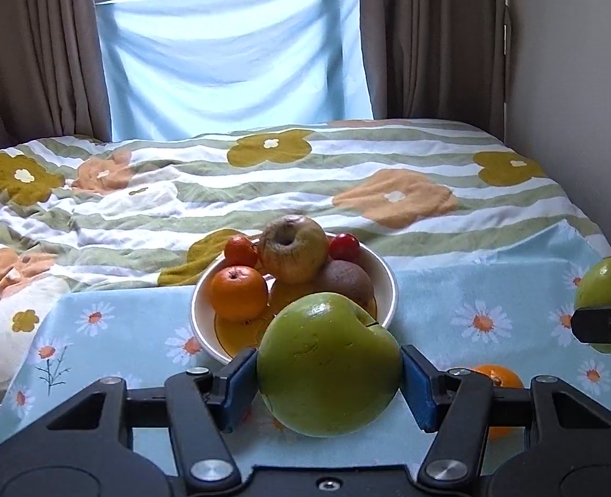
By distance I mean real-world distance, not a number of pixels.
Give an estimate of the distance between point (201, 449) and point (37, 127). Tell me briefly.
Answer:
The distance from point (201, 449) to point (37, 127) is 180.0 cm.
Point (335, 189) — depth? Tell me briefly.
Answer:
The range from the camera to point (335, 189) is 97.6 cm.
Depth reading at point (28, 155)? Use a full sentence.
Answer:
Seen from the camera, point (28, 155) lies at a depth of 116.0 cm.
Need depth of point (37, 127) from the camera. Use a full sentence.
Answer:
Seen from the camera, point (37, 127) lies at a depth of 135.7 cm.
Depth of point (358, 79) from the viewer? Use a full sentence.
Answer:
In this image, the depth of point (358, 79) is roughly 152.1 cm.
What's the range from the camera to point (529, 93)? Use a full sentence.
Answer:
The distance from the camera to point (529, 93) comes out to 115.0 cm.
